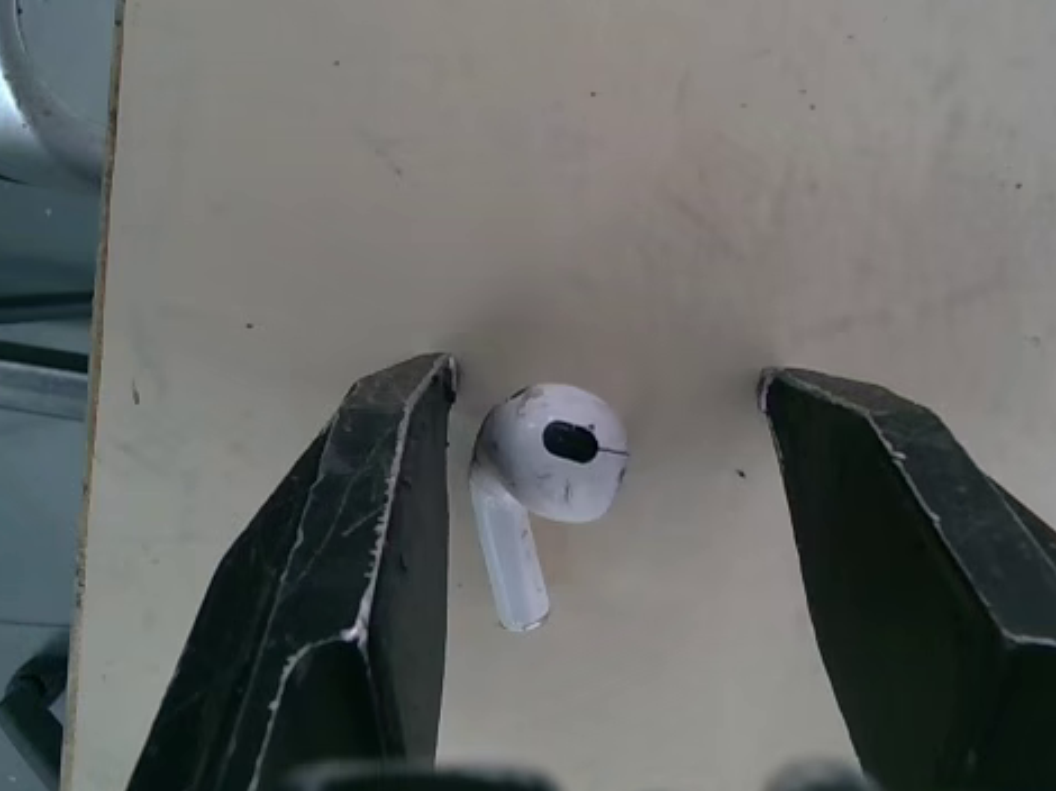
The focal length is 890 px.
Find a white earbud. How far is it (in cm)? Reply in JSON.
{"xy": [551, 452], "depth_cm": 10.1}
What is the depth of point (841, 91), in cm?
9.7
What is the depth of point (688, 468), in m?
0.104
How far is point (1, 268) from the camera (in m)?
0.841
